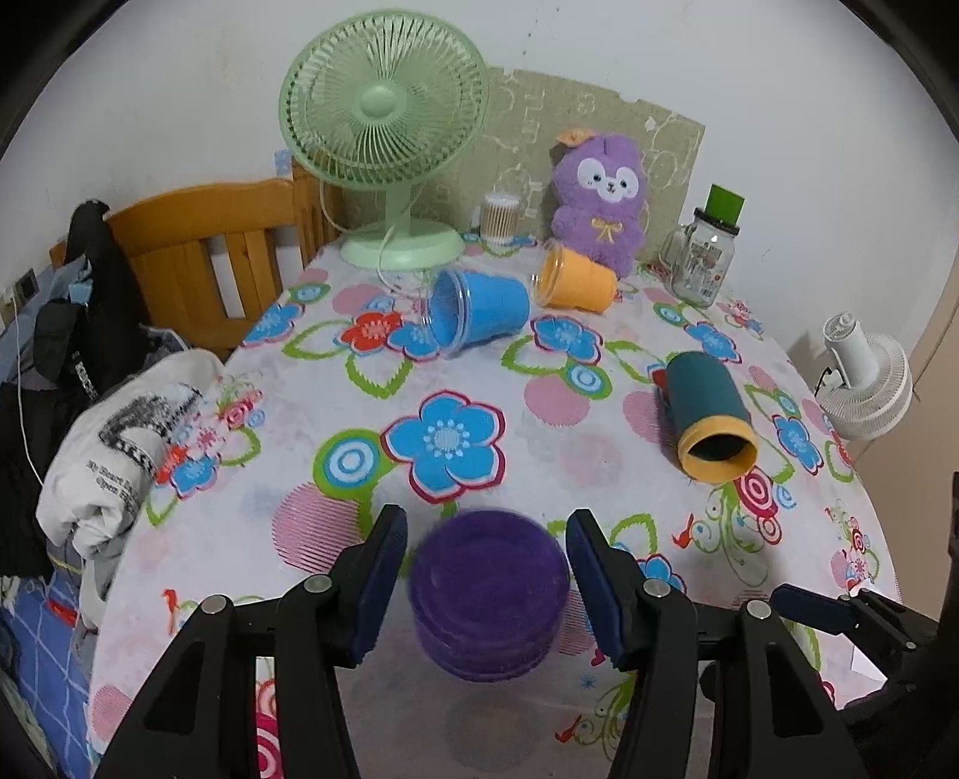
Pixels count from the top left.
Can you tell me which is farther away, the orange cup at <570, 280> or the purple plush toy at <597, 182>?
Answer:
purple plush toy
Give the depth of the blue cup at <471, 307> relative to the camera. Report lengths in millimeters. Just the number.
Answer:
277
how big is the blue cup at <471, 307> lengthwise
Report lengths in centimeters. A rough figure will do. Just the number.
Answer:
10
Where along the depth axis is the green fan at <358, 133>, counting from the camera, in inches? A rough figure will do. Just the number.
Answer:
10
